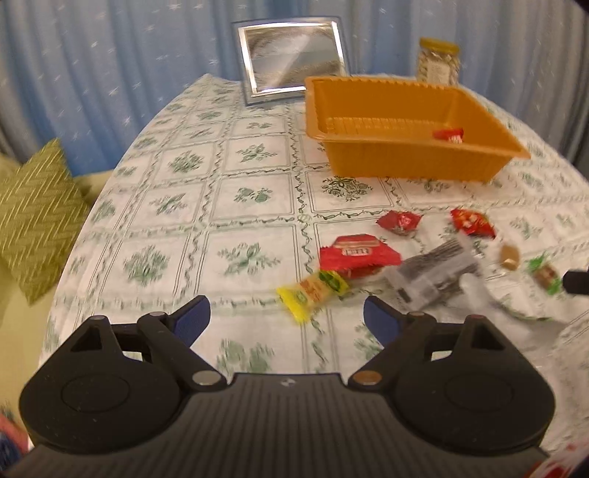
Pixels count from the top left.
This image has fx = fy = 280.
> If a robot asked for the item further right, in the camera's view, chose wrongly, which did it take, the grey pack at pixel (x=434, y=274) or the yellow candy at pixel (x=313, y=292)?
The yellow candy.
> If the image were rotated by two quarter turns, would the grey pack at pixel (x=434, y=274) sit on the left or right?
Left.
